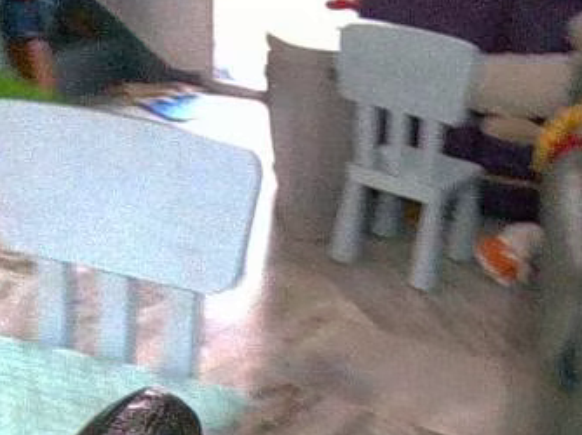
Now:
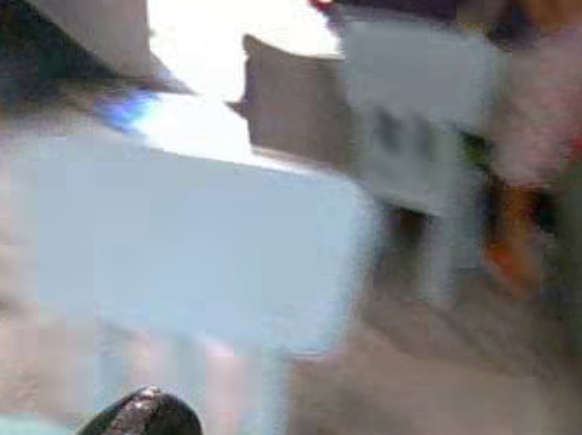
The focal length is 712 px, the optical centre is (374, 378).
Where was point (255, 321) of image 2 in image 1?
[168, 260]
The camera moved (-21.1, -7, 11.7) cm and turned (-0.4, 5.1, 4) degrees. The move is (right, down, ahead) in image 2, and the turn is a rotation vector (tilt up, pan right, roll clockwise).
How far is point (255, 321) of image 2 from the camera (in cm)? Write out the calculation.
In image 1: (168, 260)
Lens distortion: small
With the camera's turn undone = (168, 260) rotated by (0.4, -5.1, -4) degrees = (89, 269)
Shift in x = 89 - 255 = -166 px
Pixels from centre = 89 - 374 = -285 px
Depth = (focal length × move right - pixels from centre × move ahead) / shift = (712 × (-21.1) - (-285) × 11.7) / (-166) = (-15023.2 - (-3334.5)) / (-166) = -11688.7 / (-166) = 70.4 cm
